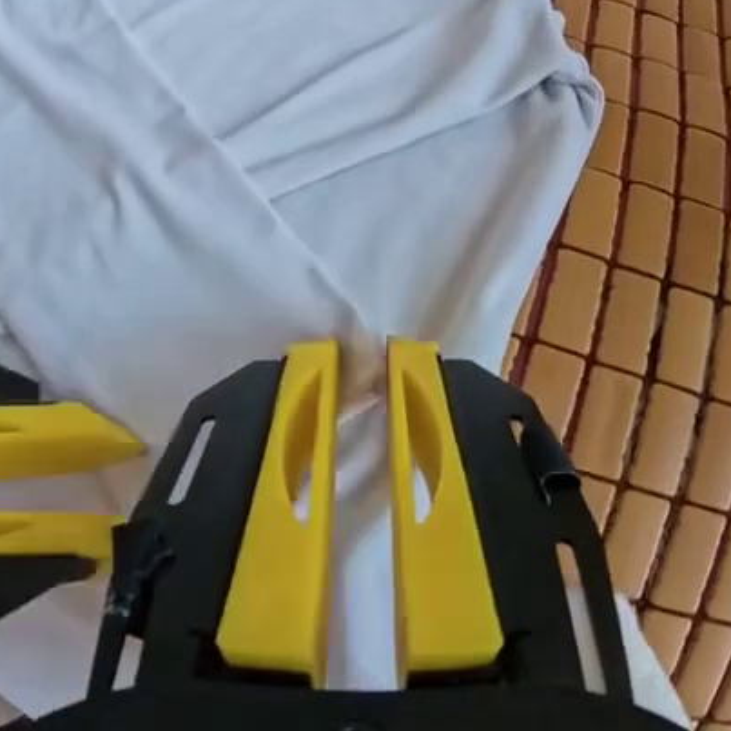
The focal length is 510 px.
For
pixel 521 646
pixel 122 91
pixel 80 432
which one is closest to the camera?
pixel 521 646

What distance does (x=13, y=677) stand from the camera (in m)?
0.167

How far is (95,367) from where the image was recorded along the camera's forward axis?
0.178 meters

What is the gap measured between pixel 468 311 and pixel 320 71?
0.409 ft

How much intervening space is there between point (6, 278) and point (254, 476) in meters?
0.181

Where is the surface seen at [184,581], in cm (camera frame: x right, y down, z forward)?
(-2.6, 3.1, 6.6)

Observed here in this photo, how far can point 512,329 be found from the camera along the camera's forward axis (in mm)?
172

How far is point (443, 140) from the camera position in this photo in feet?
0.598

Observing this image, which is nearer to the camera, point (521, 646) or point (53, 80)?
point (521, 646)

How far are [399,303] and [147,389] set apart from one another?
0.096 m

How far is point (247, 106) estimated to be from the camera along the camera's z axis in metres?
0.194

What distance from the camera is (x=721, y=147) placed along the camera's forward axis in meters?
0.171

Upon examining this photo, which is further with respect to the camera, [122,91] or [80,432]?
[122,91]

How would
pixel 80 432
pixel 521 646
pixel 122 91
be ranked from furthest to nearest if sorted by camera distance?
pixel 122 91 > pixel 80 432 > pixel 521 646

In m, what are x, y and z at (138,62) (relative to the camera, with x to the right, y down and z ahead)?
(-0.108, -0.144, 0.202)

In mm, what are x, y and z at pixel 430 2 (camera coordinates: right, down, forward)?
(31, -166, 197)

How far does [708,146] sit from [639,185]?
43 mm

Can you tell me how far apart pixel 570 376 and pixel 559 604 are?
0.378ft

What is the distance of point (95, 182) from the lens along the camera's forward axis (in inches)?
7.43

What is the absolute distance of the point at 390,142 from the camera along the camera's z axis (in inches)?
7.17

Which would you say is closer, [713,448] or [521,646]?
[521,646]

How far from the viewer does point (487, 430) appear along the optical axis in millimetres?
90

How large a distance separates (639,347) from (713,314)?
0.035m
